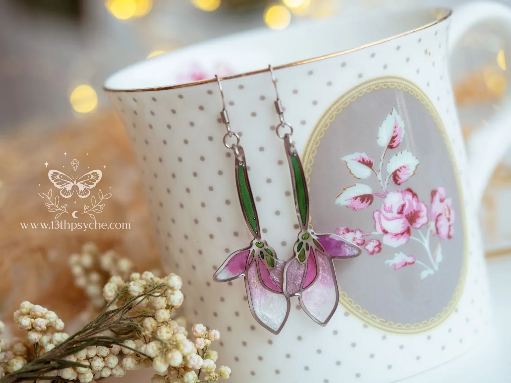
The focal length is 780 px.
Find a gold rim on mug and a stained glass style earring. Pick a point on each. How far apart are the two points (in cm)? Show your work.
Gold rim on mug: at (440, 18), depth: about 19.3 cm
Stained glass style earring: at (309, 245), depth: about 18.5 cm
Offset in the image plane: about 6.4 cm
Depth offset = 19.3 - 18.5 = 0.8 cm
Straight-line distance = sqrt(offset in the image plane^2 + depth offset^2) = sqrt(6.4^2 + 0.8^2) = 6.4 cm
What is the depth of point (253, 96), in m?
0.181
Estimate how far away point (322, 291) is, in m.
0.186
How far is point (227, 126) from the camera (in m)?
0.183
